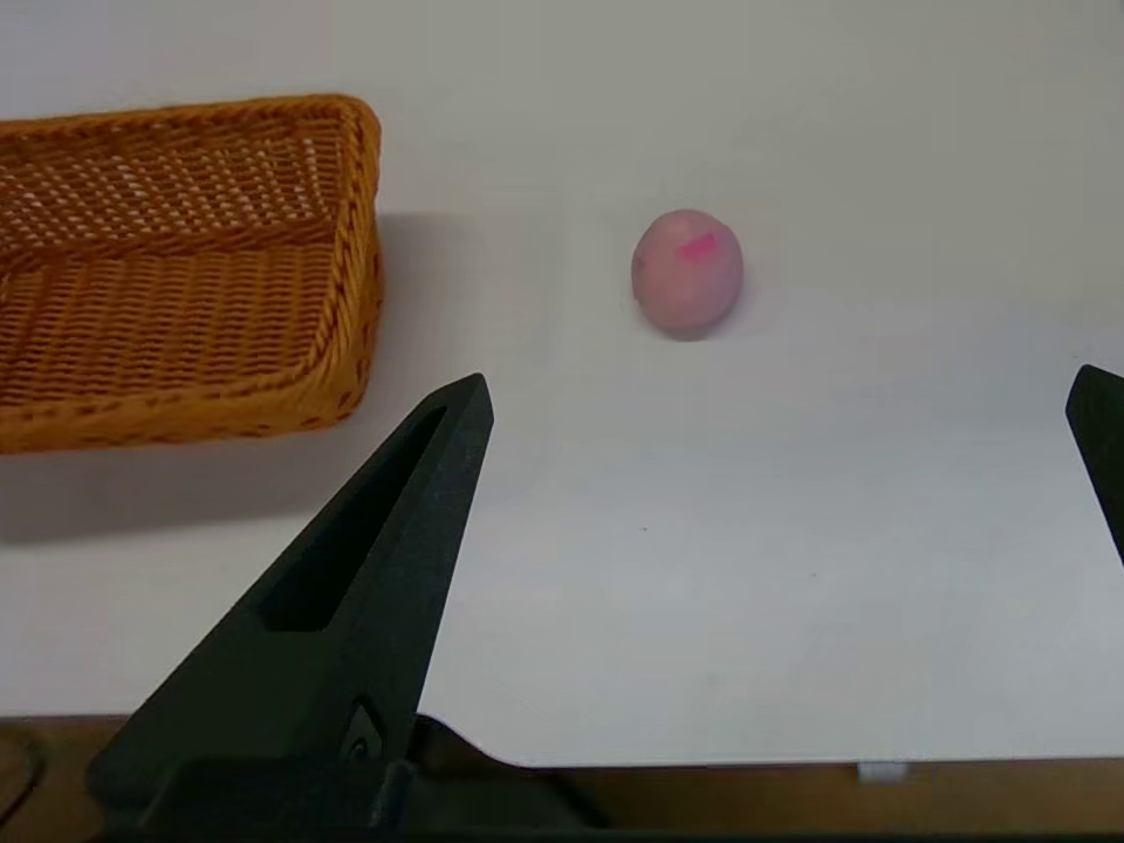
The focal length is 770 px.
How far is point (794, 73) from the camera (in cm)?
58.6
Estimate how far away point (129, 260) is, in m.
0.466
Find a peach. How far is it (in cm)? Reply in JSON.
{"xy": [686, 273], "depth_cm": 43.8}
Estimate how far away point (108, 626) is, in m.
0.381
